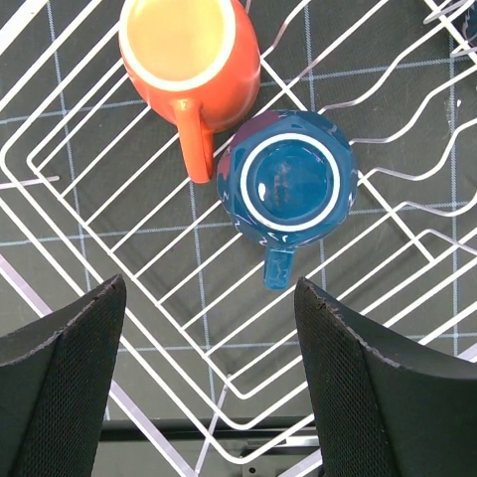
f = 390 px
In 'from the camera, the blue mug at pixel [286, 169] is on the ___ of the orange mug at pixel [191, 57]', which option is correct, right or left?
right
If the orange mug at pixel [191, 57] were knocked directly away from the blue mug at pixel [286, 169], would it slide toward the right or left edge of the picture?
left
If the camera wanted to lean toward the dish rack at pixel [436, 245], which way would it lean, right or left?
right
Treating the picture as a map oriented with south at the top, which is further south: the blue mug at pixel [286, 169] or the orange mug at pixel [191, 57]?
the orange mug
